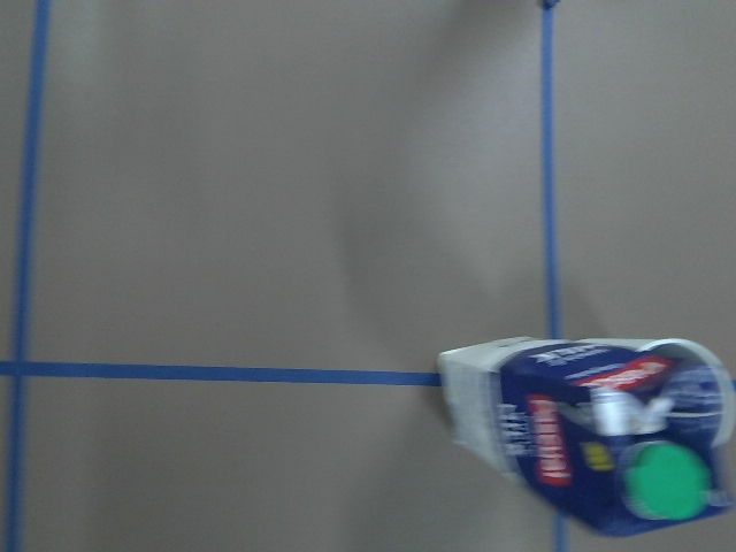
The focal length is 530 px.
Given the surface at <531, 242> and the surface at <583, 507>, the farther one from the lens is the surface at <531, 242>.
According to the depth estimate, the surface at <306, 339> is 0.403 metres from the camera.
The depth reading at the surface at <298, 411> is 0.398 metres.
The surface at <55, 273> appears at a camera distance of 0.380 metres.
